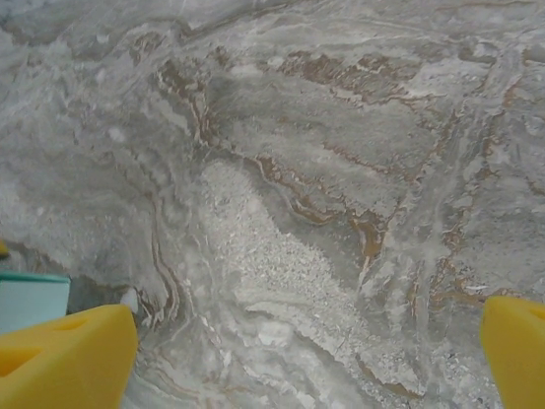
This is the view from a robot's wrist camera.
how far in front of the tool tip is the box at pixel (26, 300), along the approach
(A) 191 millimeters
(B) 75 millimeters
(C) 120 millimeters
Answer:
(C) 120 millimeters
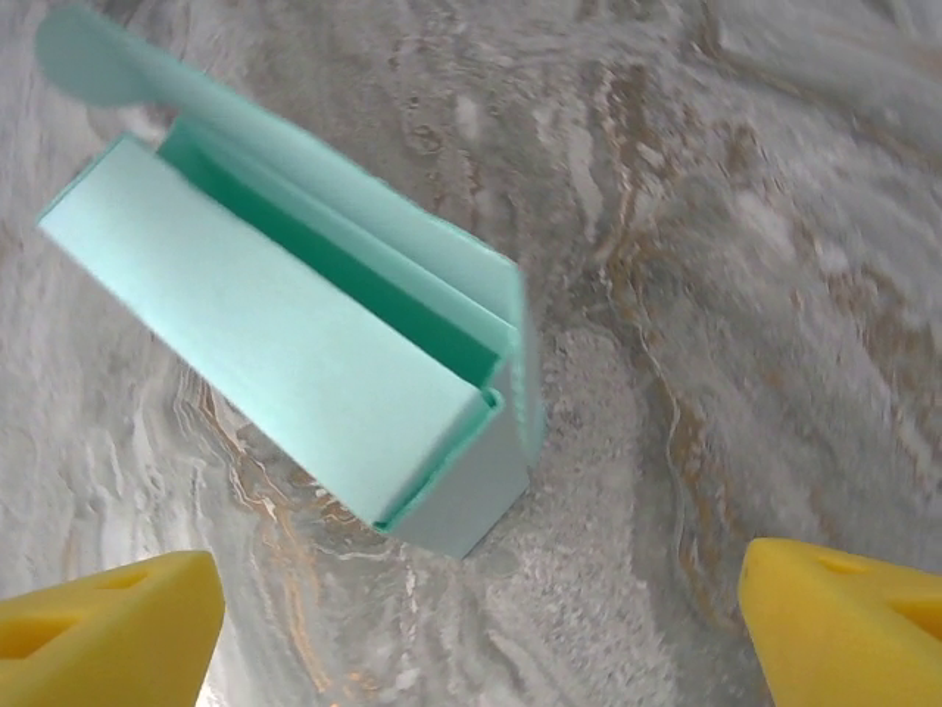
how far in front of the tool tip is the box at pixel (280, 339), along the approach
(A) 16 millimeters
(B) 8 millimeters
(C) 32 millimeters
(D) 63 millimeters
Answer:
(D) 63 millimeters
